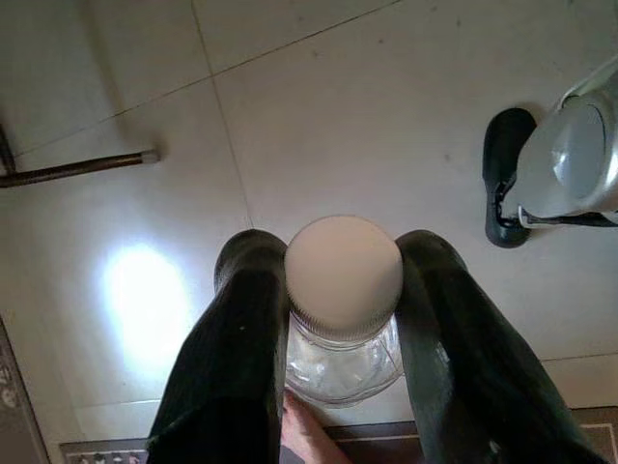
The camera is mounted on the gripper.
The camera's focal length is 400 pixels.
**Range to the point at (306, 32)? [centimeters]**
The point at (306, 32) sits about 62.0 centimeters away.

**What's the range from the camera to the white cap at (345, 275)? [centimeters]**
Estimated at 8.4 centimeters.

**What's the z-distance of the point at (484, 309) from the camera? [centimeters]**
Roughly 6.7 centimeters from the viewpoint.

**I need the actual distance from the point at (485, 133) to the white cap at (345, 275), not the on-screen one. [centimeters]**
approx 59.2 centimeters

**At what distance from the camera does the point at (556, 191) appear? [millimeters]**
About 285 millimeters from the camera.

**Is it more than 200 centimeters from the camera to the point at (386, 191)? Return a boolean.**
false

